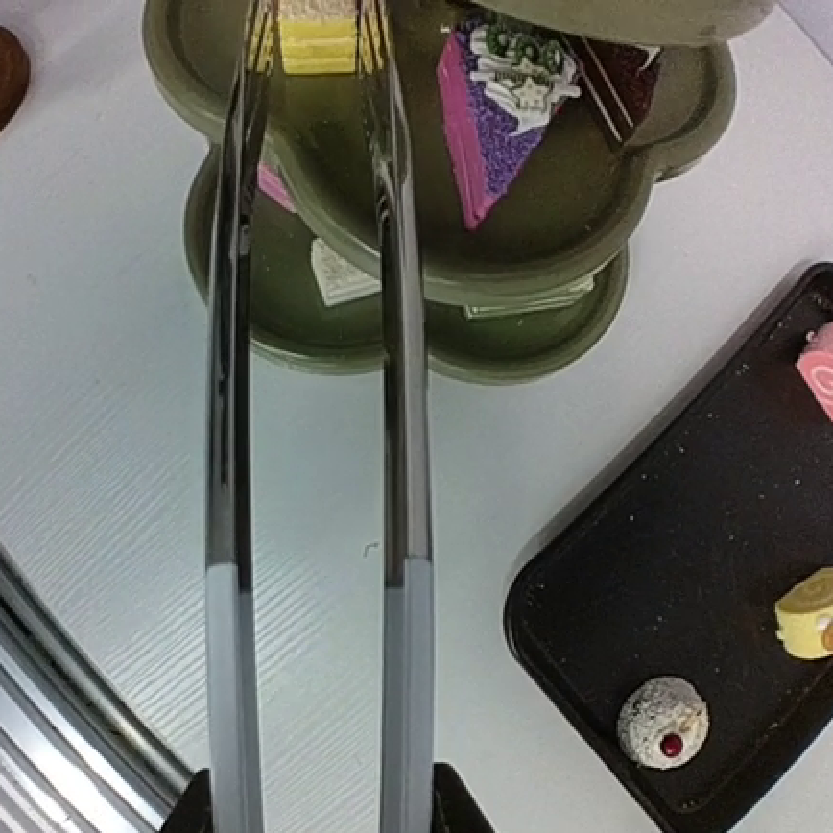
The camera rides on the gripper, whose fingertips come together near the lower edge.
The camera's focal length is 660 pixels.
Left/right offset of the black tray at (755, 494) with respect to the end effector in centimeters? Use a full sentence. Laterally, the black tray at (755, 494) lies away from the gripper tips by 27 cm to the right.
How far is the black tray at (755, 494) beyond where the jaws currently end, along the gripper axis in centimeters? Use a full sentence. Along where the gripper points, the separation between its tips and the black tray at (755, 494) is 24 cm.
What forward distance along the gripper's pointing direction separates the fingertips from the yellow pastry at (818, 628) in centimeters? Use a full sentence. Along where the gripper points, the separation between its tips and the yellow pastry at (818, 628) is 17 cm.
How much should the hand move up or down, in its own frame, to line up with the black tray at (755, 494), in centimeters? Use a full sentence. For the arm to point straight at the black tray at (755, 494), its up/down shift in gripper coordinates is 9 cm down.
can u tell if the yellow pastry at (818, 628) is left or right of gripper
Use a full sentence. Relative to my fingers, the yellow pastry at (818, 628) is on my right.
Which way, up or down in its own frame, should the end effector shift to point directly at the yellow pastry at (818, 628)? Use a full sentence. In the gripper's frame, pointing straight at the yellow pastry at (818, 628) requires the gripper to move down.
